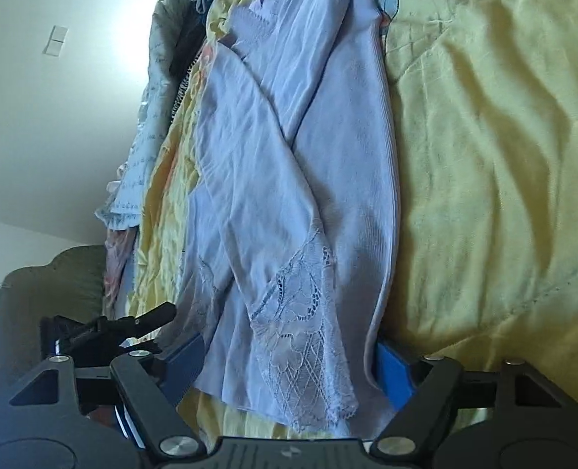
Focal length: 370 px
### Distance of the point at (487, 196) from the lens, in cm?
11.7

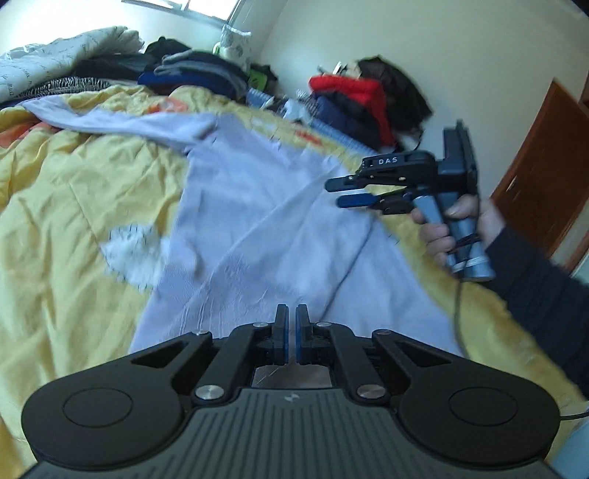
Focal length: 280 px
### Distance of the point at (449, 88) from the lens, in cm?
172.5

